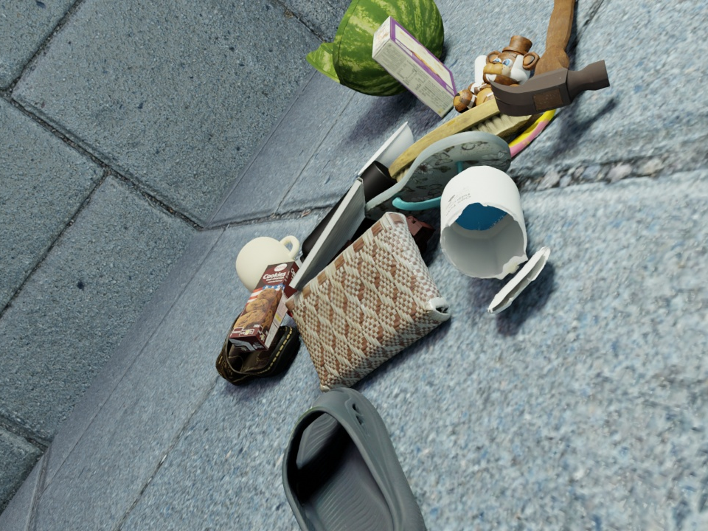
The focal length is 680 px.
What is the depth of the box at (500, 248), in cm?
59.8
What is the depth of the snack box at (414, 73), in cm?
106.1
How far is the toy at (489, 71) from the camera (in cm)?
82.9
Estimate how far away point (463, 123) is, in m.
0.76
